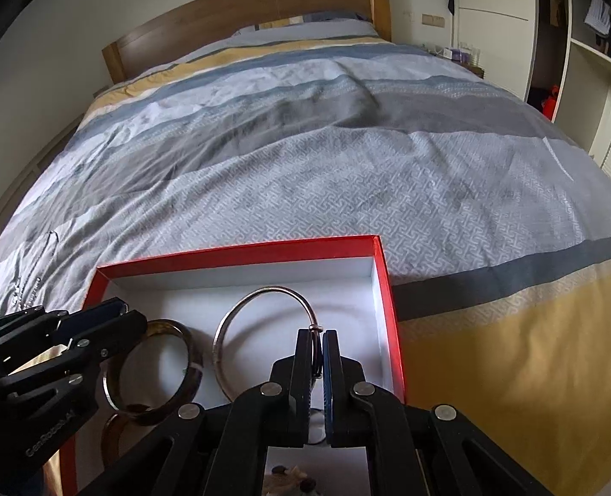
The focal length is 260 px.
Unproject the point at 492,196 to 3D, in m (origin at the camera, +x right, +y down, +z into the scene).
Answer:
(0.156, -0.047, 0.178)

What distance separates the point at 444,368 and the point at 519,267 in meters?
0.09

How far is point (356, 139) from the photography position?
241mm

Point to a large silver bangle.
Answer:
[222, 331]

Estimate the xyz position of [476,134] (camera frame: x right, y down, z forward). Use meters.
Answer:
(0.200, -0.142, 0.244)

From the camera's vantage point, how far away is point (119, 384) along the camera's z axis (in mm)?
125

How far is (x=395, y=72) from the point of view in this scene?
17.65 inches

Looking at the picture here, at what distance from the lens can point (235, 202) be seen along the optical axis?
0.22 m

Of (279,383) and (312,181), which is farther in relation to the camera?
(312,181)

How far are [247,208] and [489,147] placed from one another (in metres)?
0.26

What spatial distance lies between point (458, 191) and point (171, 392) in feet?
0.83

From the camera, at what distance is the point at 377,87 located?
37.1 centimetres

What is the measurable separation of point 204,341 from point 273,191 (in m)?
0.13

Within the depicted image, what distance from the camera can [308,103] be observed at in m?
0.34

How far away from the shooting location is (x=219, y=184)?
0.784ft

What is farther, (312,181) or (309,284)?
(312,181)

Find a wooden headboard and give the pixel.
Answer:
(242,17)

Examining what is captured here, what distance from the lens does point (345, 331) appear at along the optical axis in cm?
13.9
